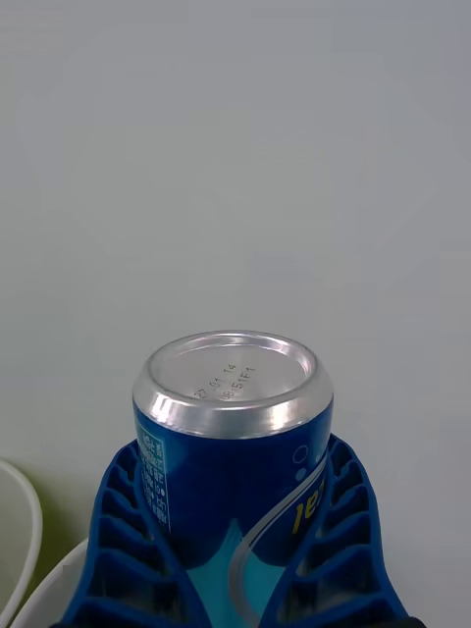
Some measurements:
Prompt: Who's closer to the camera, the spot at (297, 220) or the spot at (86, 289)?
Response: spot at (297, 220)

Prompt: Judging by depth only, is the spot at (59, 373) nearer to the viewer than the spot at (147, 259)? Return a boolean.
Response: false

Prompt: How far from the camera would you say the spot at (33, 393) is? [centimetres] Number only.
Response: 27.7

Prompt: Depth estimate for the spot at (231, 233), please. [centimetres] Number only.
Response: 20.7

